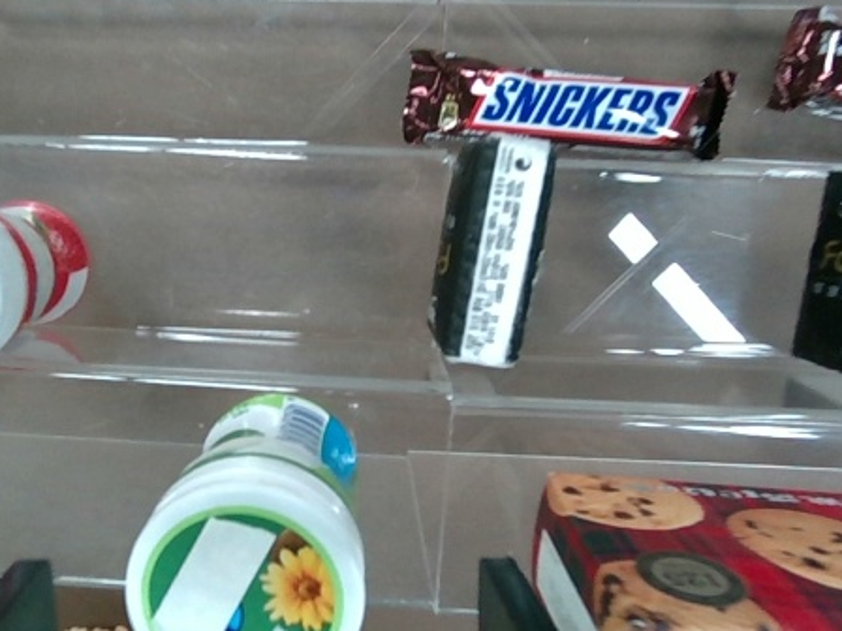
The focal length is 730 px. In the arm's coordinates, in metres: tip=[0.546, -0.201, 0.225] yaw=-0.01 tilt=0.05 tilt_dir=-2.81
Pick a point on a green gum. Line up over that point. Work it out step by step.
Green gum: at (247, 598)
Spot straight below the gripper: (271, 559)
Offset right in the picture ≈ -0.005 m
Offset up in the picture ≈ -0.009 m
Picture right, in the arm's axes = (cos(yaw), sin(yaw)) = (cos(-0.01), sin(-0.01)) = (1.000, -0.010)
Picture up, in the arm's axes = (-sin(yaw), cos(yaw)) = (0.010, 1.000)
Move = offset right × picture right + offset up × picture up = -0.005 × (1.000, -0.010) + (-0.009) × (0.010, 1.000) = (-0.005, -0.009) m
Target = tip + move = (0.546, -0.201) + (-0.005, -0.009) = (0.541, -0.210) m
Distance to move = √((-0.005)² + (-0.009)²) = 0.010 m
Lined up already (within 0.02 m)? 0.010 < 0.02, so yes
